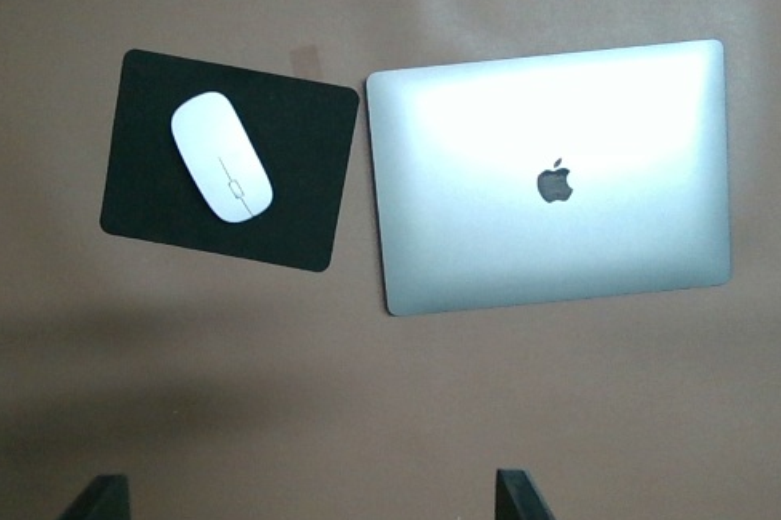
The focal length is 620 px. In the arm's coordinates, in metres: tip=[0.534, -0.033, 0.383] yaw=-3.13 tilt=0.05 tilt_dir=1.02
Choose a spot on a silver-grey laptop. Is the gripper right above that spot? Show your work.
Silver-grey laptop: at (548, 176)
Spot straight below the gripper: (355, 265)
Error right in the picture: about 0.166 m
Error up in the picture: about 0.075 m
Picture right, in the arm's axes = (cos(yaw), sin(yaw)) = (cos(-3.13), sin(-3.13)) = (-1.000, -0.012)
Picture up, in the arm's axes = (-sin(yaw), cos(yaw)) = (0.012, -1.000)
Move = error right * picture right + error up * picture up = 0.166 * (-1.000, -0.012) + 0.075 * (0.012, -1.000) = (-0.165, -0.077) m
Target = tip + move = (0.534, -0.033) + (-0.165, -0.077) = (0.369, -0.110) m
Length of the move = sqrt((-0.165)^2 + (-0.077)^2) = 0.182 m
Lined up (within 0.02 m)? 0.182 >= 0.02, so no
